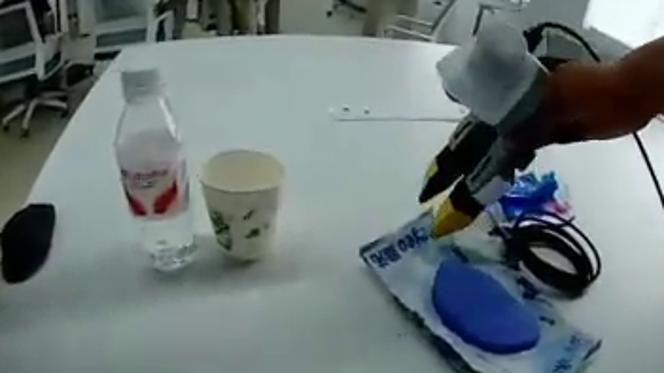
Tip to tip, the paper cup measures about 8.9cm.
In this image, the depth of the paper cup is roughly 32.2cm.
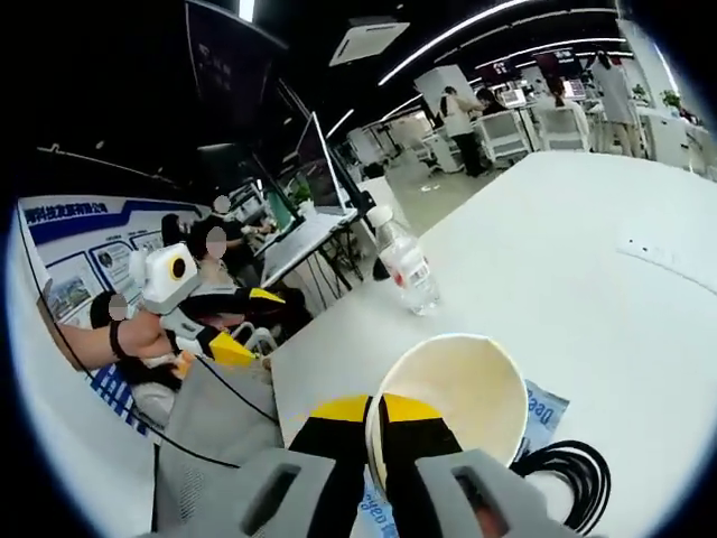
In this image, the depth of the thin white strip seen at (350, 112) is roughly 431.4cm.
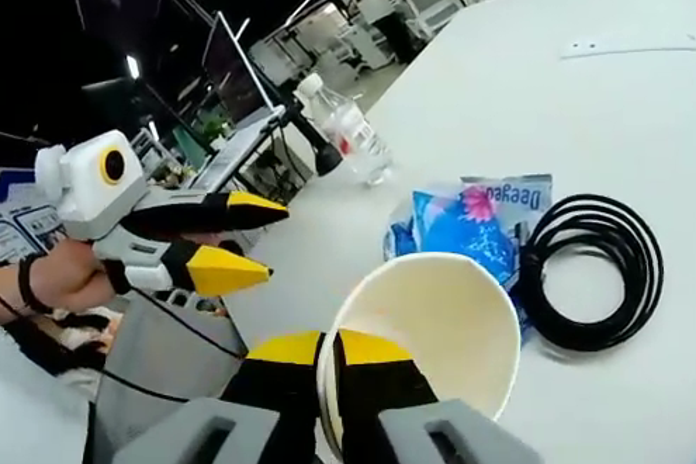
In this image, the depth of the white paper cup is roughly 10.6cm.
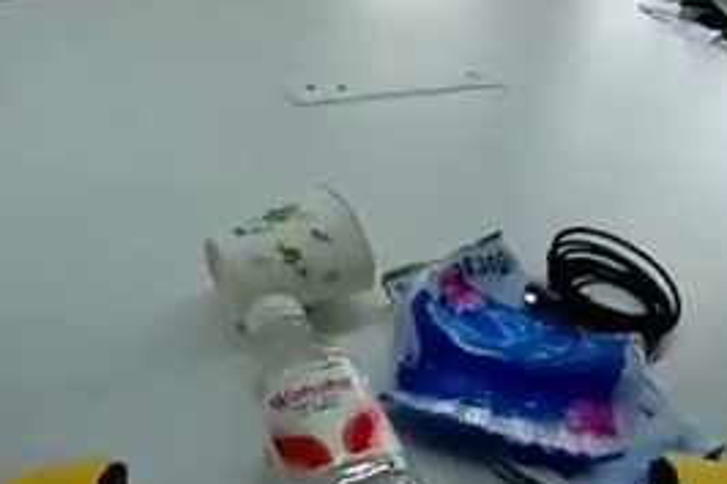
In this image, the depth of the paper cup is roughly 31.5cm.
